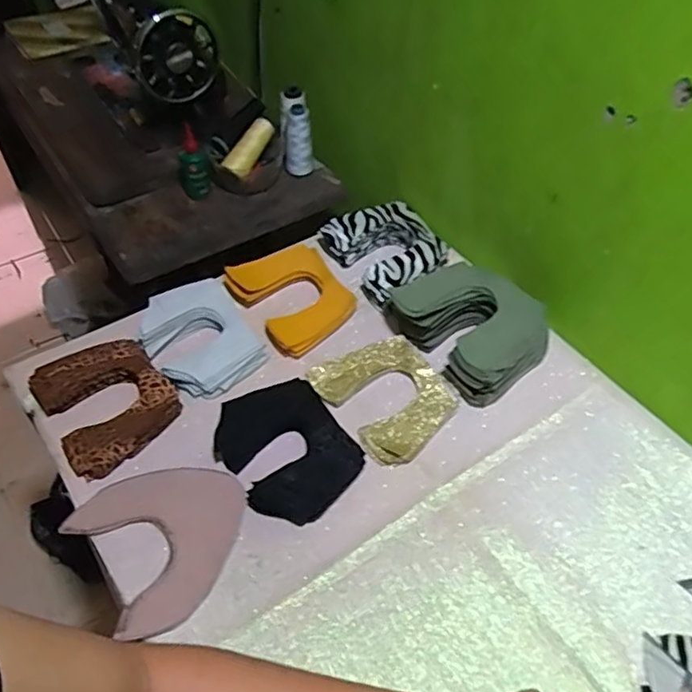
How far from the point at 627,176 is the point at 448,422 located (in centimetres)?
32.6

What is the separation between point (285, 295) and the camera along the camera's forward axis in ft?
2.821

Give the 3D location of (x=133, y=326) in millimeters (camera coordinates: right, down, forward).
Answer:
(-277, -26, 804)

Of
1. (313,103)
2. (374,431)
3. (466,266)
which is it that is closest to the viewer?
(374,431)

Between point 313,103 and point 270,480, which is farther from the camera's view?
point 313,103

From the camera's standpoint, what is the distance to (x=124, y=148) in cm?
115.7

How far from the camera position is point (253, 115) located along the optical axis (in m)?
1.013

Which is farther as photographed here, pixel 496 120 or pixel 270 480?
pixel 496 120

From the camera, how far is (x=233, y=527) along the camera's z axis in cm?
63.9

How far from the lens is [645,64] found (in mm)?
587

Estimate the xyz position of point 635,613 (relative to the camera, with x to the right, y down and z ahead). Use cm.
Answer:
(27.5, 25.4, 59.5)

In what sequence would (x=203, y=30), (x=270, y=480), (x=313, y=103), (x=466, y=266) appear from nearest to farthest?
(x=270, y=480) < (x=466, y=266) < (x=203, y=30) < (x=313, y=103)

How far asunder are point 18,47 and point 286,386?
1.115 metres

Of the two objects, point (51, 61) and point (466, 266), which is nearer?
point (466, 266)

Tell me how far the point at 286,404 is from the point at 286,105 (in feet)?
1.772

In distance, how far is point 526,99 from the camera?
0.730 metres

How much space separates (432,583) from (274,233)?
1.979 ft

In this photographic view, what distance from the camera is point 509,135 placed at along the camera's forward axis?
77.4 cm

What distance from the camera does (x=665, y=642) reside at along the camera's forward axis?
57.4 centimetres

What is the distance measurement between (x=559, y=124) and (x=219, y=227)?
534mm

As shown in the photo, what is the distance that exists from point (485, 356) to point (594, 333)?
156mm

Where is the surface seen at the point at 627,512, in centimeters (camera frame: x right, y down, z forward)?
(29.8, 17.7, 66.3)

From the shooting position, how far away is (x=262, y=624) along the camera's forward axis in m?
0.583
